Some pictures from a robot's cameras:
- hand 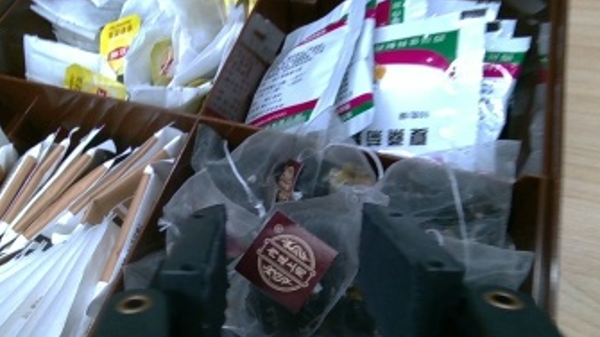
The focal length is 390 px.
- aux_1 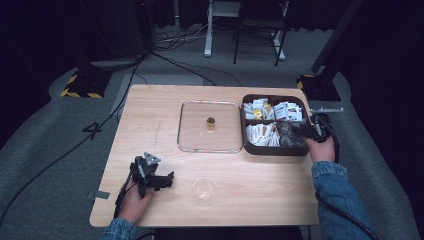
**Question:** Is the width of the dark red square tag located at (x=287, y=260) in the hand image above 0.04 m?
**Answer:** no

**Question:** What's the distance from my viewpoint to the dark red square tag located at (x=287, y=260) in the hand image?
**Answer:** roughly 0.103 m

